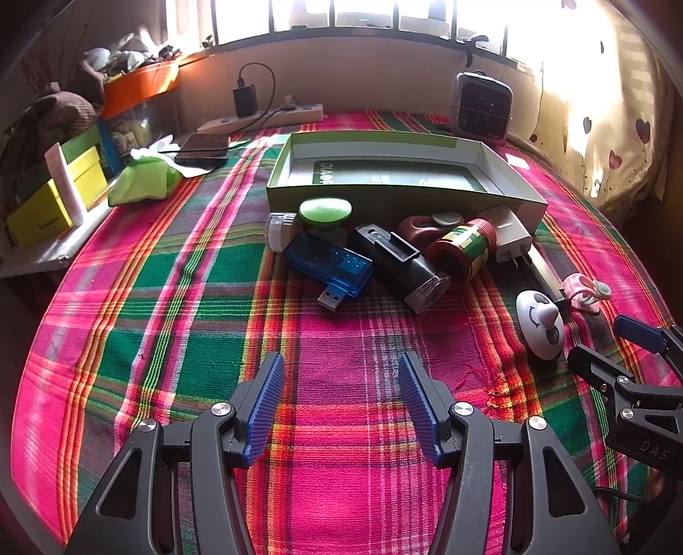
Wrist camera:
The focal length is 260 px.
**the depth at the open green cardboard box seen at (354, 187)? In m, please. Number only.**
0.169

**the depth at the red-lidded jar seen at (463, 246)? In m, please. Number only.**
0.135

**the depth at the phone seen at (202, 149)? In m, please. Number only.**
0.291

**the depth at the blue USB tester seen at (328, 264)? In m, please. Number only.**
0.150

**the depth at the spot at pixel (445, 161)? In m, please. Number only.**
0.289

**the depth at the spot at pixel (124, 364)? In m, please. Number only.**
0.120

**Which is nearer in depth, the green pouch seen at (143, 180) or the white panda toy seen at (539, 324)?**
white panda toy

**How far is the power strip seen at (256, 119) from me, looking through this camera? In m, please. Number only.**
0.399

